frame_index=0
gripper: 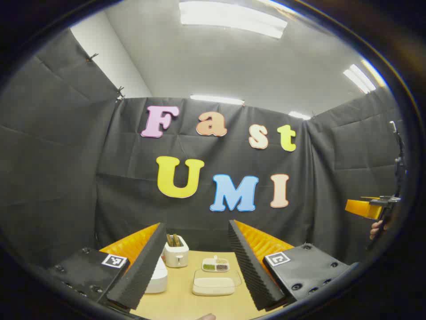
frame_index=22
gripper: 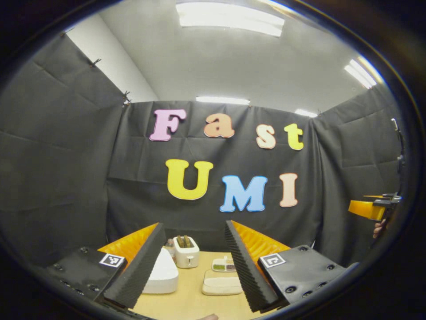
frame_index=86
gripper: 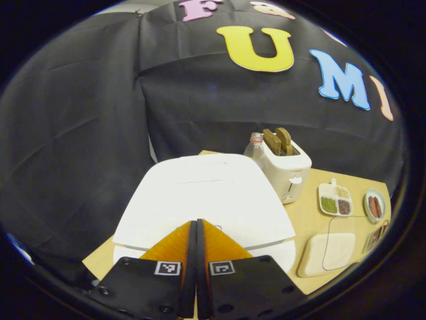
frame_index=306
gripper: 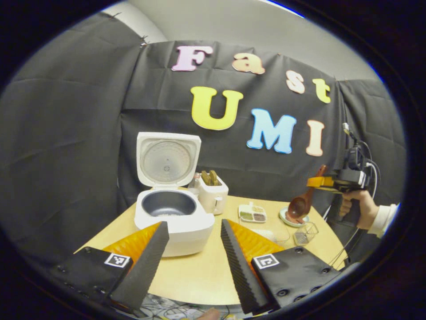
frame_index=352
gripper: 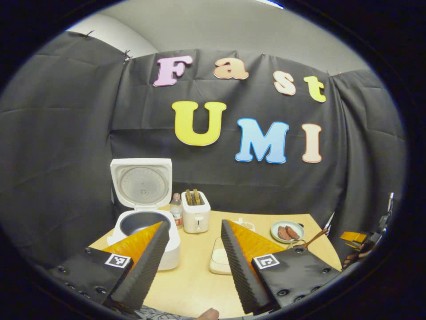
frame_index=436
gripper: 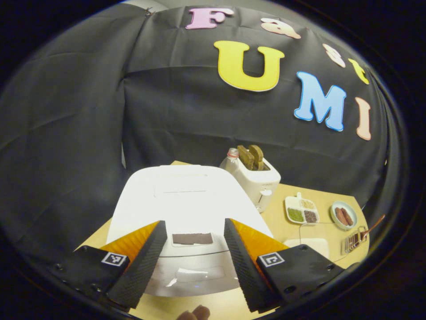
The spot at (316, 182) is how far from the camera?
about 25.6 inches

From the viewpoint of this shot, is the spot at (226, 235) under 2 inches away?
nope

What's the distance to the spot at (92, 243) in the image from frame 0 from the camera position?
about 13.5 inches

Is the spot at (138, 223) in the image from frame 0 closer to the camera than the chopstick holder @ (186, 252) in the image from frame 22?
nope

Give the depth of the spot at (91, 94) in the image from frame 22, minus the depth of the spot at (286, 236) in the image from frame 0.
-7.4 inches

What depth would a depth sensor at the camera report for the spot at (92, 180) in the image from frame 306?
about 14.5 inches

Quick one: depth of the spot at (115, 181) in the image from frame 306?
about 19.5 inches

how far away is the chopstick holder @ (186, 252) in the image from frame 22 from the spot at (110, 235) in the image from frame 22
about 17.2 inches

